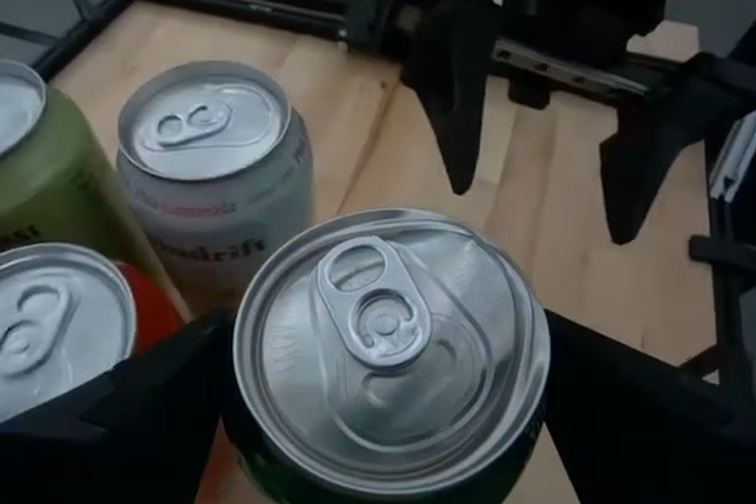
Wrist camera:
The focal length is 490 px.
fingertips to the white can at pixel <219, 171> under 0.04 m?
no
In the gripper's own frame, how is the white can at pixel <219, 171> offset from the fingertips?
left 0.044 m, up 0.029 m, forward 0.043 m
